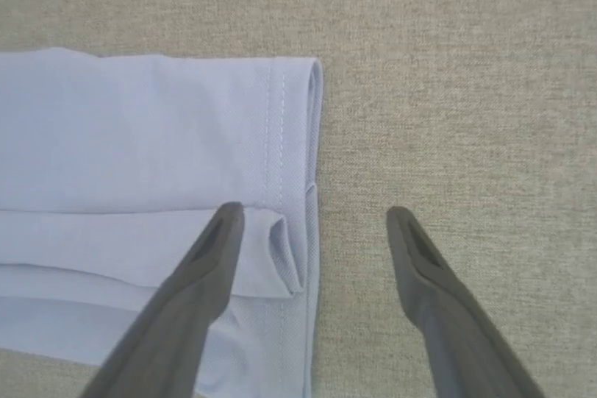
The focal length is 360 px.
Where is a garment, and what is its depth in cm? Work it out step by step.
Location: (37, 168)
Edge pixels: (67, 359), (78, 53)
Size in pixels = √((78 - 67)² + (359 - 53)²) = 306 px
Real size ≈ 15.1 cm
Depth = focal length · real size / size in pixels = 360 · 15.1 / 306 = 17.8 cm
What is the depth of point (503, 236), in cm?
13.6
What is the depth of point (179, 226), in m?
0.16
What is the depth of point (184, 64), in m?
0.16
